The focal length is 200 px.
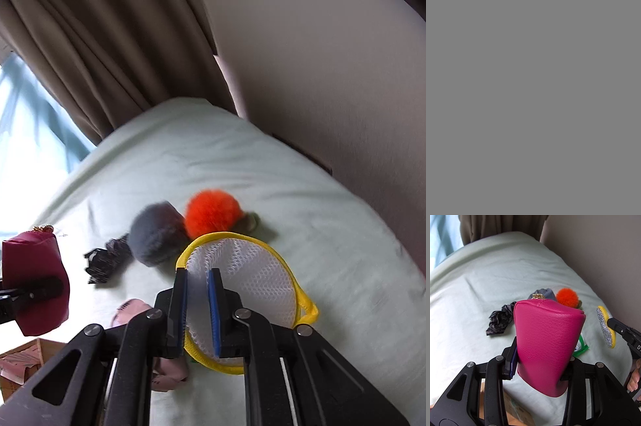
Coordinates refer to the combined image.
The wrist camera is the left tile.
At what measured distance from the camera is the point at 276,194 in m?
0.28

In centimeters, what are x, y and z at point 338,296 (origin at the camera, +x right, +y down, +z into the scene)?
(14.3, 9.0, 17.9)

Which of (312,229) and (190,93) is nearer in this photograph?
(312,229)

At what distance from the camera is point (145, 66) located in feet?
1.65

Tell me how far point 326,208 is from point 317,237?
0.141 ft

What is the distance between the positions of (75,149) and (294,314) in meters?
0.95

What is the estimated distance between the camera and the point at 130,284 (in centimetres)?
27.9

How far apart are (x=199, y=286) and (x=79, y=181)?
511mm

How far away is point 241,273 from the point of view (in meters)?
0.14

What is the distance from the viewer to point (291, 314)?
13.2cm

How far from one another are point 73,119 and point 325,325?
77.5cm

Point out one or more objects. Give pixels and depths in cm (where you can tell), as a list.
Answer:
- dark patterned cloth (104, 262): 28.2 cm
- orange pom-pom (212, 215): 22.7 cm
- cardboard box (22, 364)

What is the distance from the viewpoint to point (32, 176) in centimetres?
62.2

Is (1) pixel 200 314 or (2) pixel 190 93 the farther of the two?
(2) pixel 190 93

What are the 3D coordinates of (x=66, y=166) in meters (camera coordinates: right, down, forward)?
(-0.655, -0.224, 0.718)

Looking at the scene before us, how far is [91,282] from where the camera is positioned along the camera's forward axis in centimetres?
29.3

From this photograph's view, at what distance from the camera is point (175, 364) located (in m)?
0.18

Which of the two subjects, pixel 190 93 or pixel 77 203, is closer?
pixel 77 203
